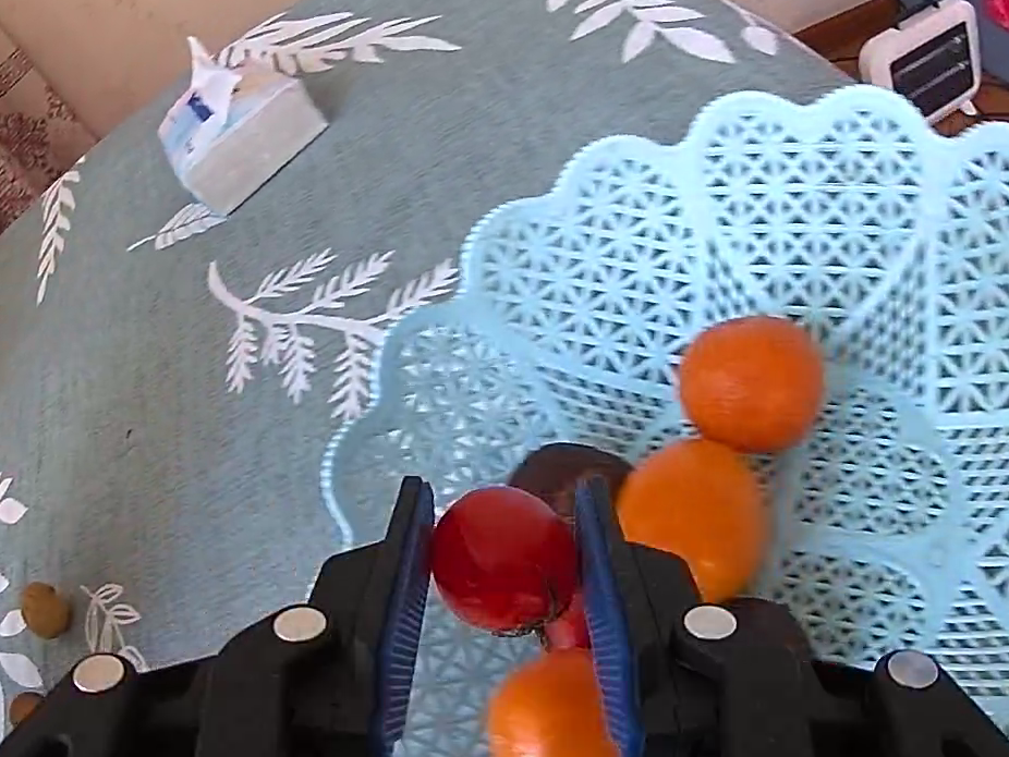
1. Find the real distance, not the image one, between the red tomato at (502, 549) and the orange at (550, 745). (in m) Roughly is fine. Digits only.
0.04
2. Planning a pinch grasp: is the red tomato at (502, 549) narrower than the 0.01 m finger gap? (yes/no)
no
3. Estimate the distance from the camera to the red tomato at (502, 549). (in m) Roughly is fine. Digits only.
0.11
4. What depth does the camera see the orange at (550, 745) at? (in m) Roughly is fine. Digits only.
0.11
